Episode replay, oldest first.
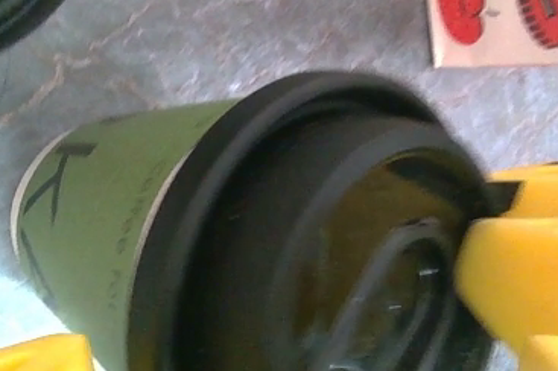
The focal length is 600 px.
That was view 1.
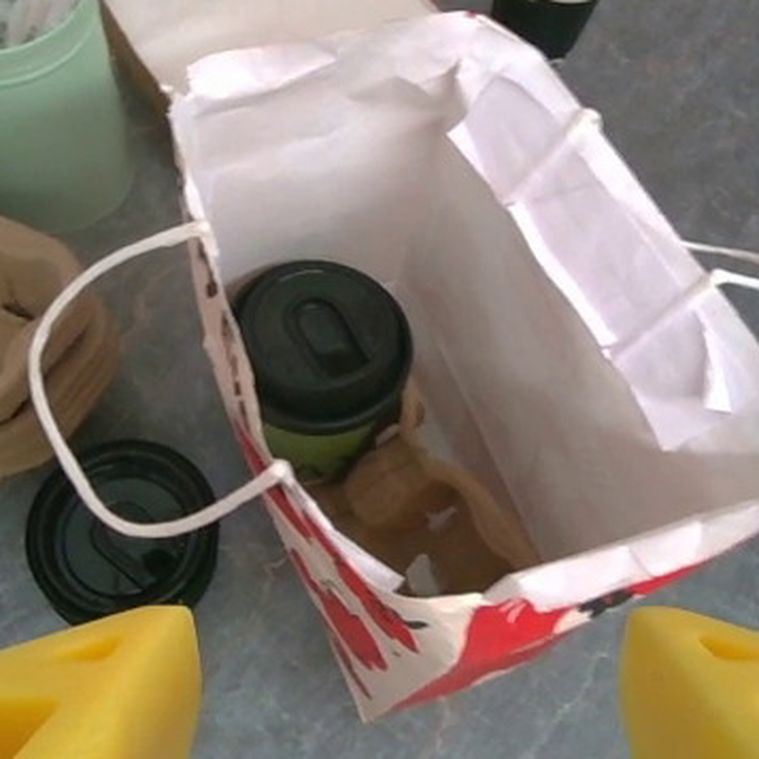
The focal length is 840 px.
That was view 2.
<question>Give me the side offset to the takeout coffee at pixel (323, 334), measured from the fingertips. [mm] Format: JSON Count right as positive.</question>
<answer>{"right_mm": -38}</answer>
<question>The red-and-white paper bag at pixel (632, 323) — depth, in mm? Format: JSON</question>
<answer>{"estimate_mm": 288}</answer>
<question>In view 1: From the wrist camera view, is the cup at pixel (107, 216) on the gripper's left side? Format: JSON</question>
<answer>{"estimate": true}</answer>
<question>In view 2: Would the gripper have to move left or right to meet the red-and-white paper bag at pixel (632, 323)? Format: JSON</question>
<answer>{"estimate": "right"}</answer>
